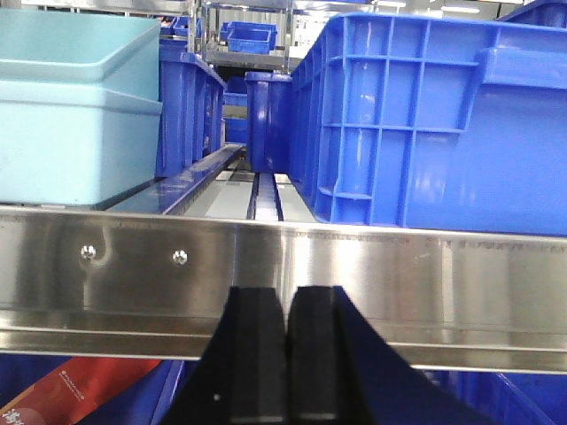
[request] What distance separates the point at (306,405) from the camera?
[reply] Approximately 7.6 centimetres.
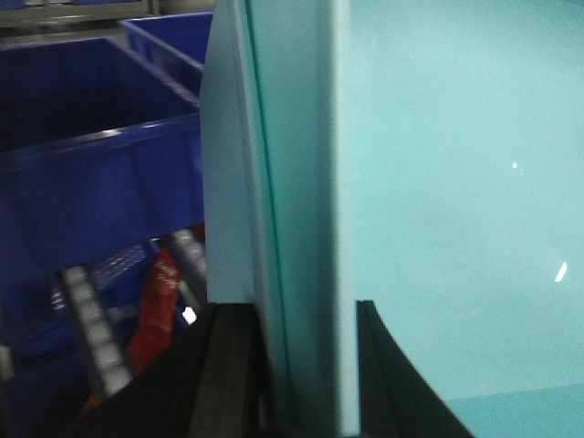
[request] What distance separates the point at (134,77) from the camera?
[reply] Approximately 79.7 centimetres.
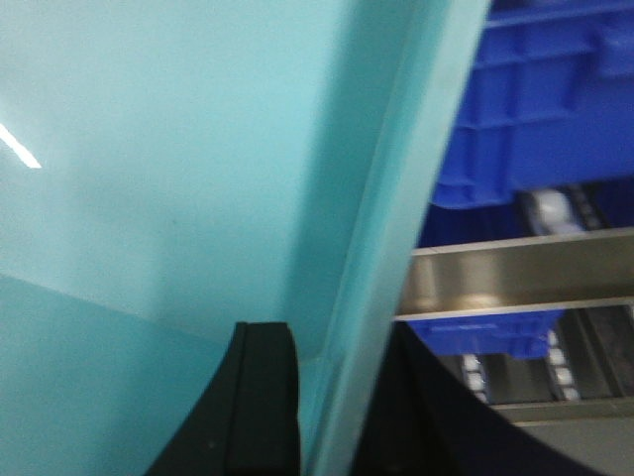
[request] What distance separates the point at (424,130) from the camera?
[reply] Approximately 8.2 centimetres.
